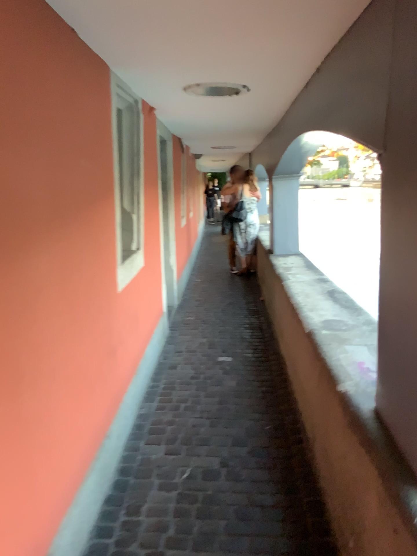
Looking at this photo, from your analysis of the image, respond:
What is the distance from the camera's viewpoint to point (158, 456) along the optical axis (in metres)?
2.37

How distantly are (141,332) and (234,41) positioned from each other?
2.05m

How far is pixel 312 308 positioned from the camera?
9.32 feet

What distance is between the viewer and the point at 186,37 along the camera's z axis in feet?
6.00

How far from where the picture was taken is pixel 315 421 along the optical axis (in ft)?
7.83

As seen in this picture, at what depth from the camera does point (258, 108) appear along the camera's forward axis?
11.2ft

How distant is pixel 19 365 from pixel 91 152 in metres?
1.04

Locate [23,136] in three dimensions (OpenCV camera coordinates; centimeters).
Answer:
(-53, -39, 132)

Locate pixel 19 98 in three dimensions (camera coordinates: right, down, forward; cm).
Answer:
(-53, -49, 129)

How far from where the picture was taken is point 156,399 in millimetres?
3004

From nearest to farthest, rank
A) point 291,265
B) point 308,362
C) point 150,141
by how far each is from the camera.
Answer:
point 308,362 < point 150,141 < point 291,265

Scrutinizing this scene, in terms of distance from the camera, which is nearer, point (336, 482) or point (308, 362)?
point (336, 482)

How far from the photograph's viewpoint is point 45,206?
1.48 metres

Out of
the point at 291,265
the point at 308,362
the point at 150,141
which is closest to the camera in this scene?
the point at 308,362

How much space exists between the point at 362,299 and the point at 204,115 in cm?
209

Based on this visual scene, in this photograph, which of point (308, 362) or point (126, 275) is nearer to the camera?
point (308, 362)

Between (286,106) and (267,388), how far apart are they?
197cm

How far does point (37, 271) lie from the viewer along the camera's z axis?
55.5 inches

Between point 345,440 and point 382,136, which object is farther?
point 345,440

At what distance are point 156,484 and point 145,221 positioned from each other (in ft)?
6.30

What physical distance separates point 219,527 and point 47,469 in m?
0.79

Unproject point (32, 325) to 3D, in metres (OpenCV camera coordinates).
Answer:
(-0.52, 0.16, 1.37)

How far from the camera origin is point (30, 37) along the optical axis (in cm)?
136
